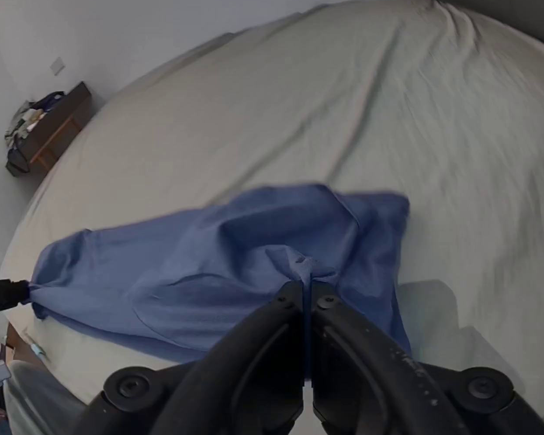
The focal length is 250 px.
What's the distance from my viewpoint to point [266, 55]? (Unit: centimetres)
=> The distance from the camera to point [266, 55] is 62.3 centimetres.
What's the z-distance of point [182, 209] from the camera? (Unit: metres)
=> Measured from the camera, point [182, 209] is 0.335 metres away.
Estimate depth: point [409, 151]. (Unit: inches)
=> Point [409, 151] lies at roughly 9.7 inches from the camera.
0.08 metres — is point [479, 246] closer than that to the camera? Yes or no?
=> No
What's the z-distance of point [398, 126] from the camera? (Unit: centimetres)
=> The distance from the camera to point [398, 126] is 27.3 centimetres.
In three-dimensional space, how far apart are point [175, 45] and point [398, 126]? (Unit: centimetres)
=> The distance separating point [175, 45] and point [398, 126] is roughly 145.4 centimetres.
